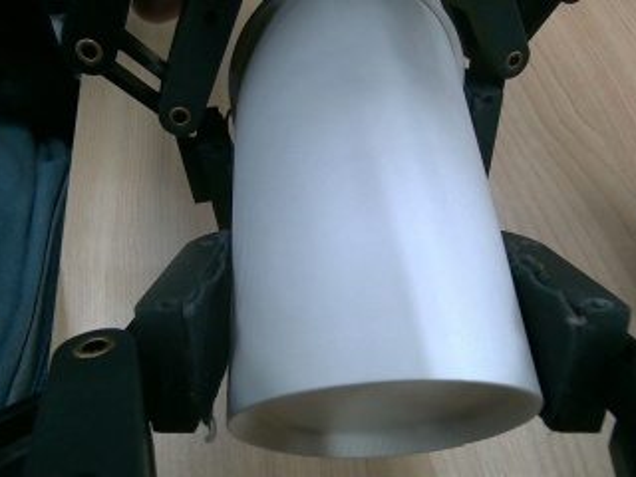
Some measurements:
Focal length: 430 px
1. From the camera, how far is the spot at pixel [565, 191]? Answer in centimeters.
Looks like 18.7 cm.
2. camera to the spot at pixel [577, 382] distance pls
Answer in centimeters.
Depth: 6.3 cm.
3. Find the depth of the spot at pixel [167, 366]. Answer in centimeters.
The spot at pixel [167, 366] sits about 6.5 cm away.
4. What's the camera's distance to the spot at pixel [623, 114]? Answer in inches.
Somewhere near 8.0 in.
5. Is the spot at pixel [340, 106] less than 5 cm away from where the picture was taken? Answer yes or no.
No
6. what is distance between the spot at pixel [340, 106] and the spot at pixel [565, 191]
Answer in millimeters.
About 154 mm.
